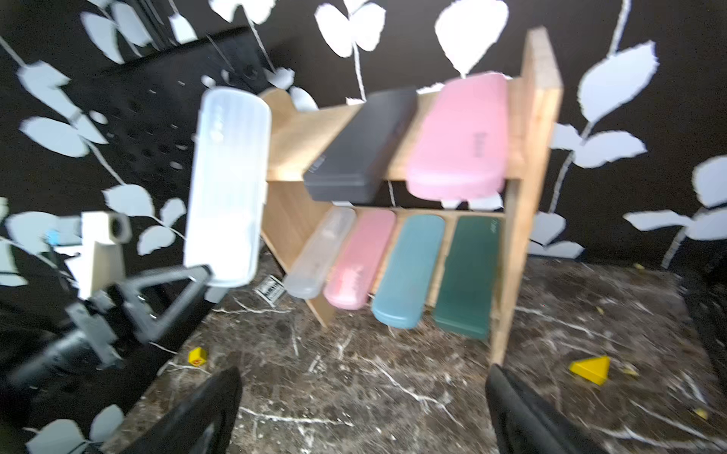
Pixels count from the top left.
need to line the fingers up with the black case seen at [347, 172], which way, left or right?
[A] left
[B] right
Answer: A
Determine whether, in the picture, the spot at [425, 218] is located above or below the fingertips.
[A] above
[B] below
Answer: A
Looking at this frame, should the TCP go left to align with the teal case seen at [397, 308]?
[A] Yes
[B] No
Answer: B
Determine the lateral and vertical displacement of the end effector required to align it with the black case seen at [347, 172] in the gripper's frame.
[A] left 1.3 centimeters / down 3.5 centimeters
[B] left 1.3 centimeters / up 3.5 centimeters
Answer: B
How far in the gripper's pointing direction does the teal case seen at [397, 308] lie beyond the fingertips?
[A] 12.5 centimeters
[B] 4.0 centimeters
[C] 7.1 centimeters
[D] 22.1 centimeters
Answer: D
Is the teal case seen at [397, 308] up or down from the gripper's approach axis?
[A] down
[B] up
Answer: A
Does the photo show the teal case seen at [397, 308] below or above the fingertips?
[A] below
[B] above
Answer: B
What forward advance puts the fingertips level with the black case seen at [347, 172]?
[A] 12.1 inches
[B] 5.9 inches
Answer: B
